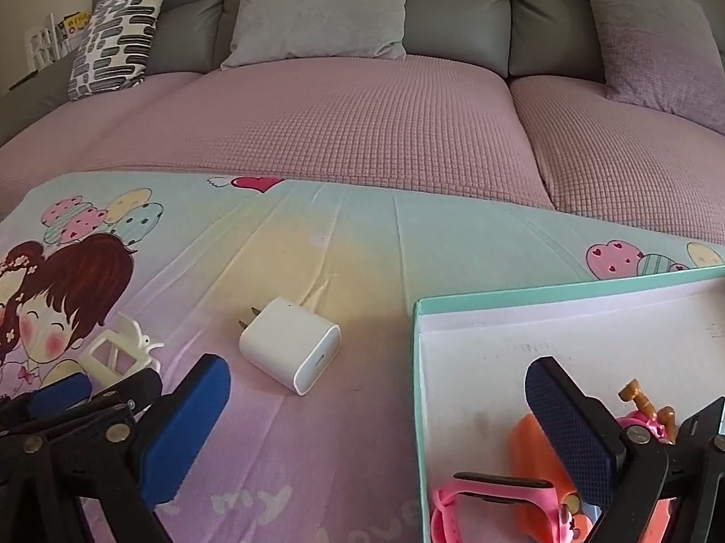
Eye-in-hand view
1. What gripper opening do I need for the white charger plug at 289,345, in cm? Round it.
about 5 cm
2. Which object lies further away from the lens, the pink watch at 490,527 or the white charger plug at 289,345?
the white charger plug
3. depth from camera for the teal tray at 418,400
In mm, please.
about 150 mm
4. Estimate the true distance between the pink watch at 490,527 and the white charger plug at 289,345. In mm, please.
about 138 mm
